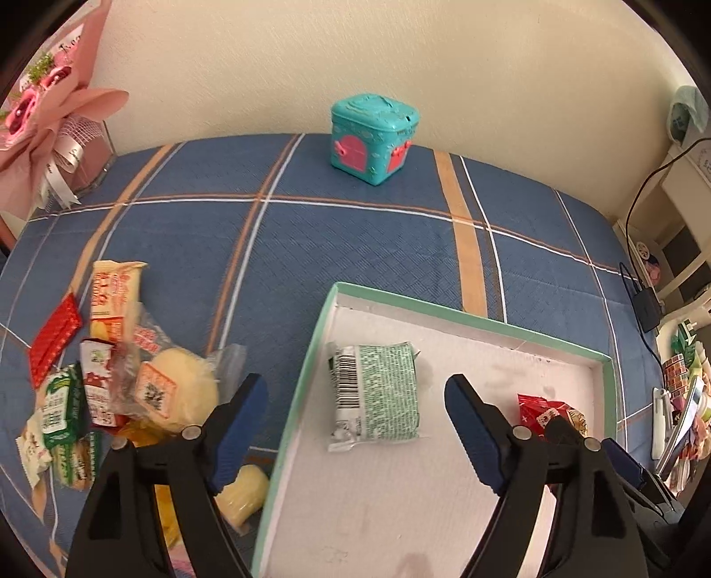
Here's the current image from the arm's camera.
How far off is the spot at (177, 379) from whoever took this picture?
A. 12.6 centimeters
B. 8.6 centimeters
A.
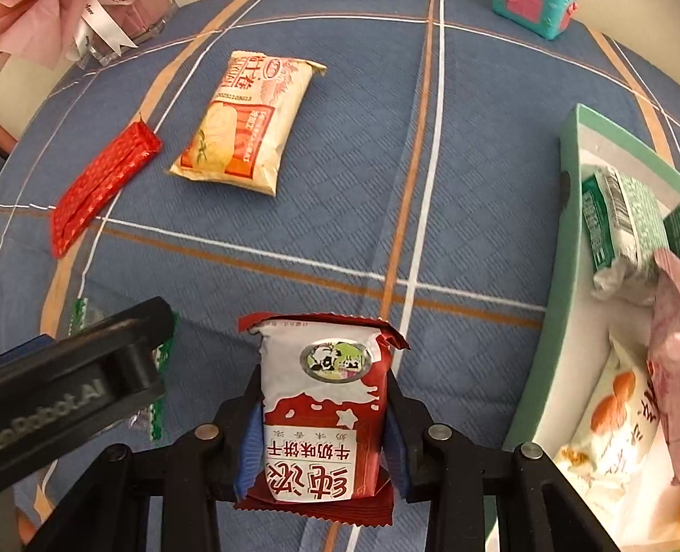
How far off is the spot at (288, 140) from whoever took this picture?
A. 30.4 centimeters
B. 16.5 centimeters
B.
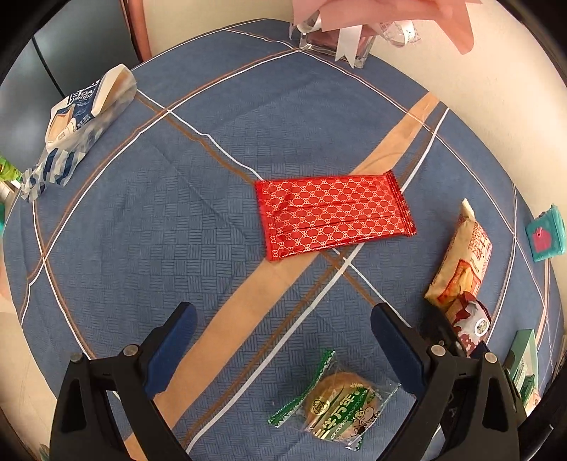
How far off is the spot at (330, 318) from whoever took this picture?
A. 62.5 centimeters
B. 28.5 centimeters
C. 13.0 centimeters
C.
